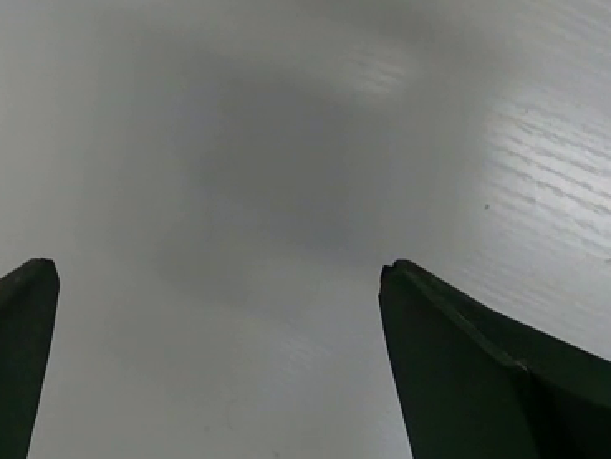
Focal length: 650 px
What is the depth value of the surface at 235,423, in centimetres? 27.3 centimetres
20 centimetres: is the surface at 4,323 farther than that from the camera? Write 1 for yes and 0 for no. 0
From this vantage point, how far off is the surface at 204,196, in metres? 0.252 metres
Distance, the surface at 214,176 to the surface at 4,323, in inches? 5.8 inches
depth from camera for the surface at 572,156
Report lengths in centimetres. 22.8 centimetres
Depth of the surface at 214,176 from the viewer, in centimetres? 25.0 centimetres
